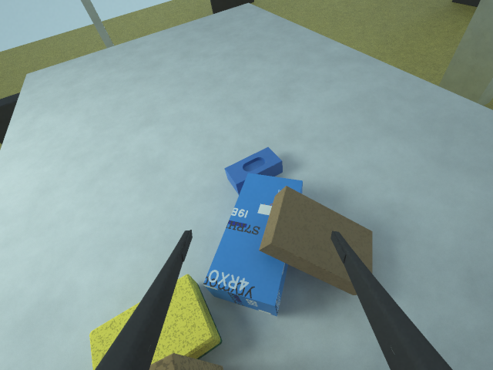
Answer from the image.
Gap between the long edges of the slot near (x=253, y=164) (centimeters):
1.8
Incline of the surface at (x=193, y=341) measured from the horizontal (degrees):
0
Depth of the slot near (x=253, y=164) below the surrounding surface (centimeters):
0.6
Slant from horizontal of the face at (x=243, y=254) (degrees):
0
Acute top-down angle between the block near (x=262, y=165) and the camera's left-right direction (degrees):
29
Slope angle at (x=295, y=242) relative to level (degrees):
31
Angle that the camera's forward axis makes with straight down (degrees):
40
